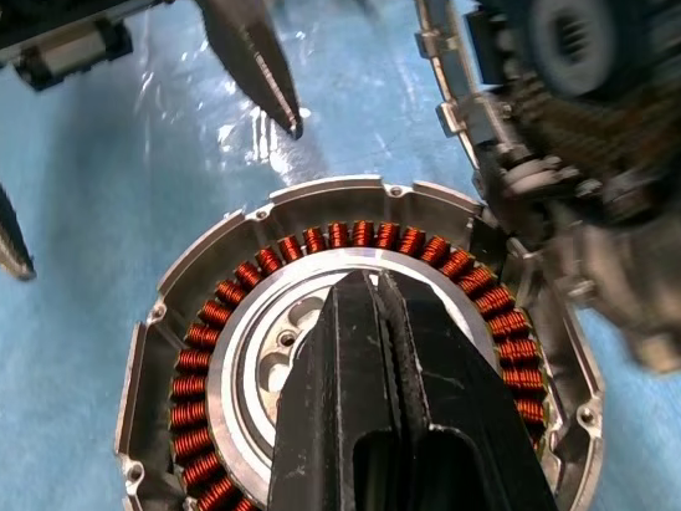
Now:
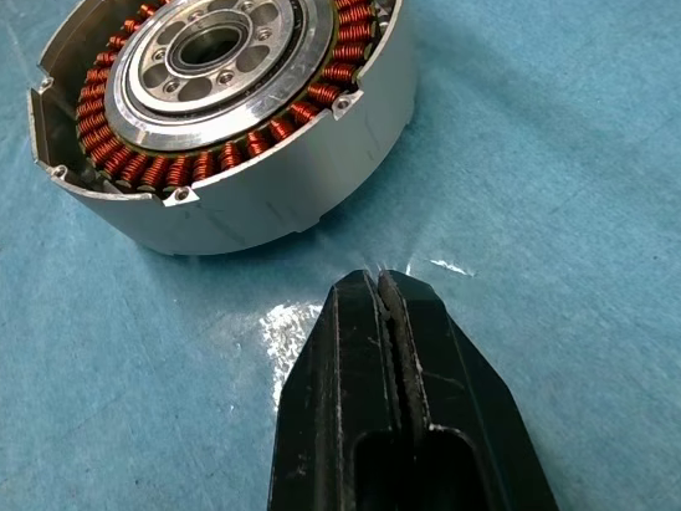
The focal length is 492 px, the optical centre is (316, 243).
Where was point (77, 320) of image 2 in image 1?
out of view
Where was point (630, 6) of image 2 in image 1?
out of view
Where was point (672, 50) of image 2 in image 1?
out of view
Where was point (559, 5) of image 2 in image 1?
out of view
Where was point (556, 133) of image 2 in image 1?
out of view
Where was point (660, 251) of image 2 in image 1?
out of view
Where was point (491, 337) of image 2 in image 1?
out of view
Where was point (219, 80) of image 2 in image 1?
hidden
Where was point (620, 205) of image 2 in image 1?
out of view
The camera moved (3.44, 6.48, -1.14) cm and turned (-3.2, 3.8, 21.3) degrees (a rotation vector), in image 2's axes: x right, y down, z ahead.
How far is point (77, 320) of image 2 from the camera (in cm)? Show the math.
Same point in image 1: out of view, so can't triangulate
Depth ≈ 12.7 cm
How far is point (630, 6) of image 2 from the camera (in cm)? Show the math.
Same point in image 1: out of view, so can't triangulate
Depth ≈ 12.0 cm
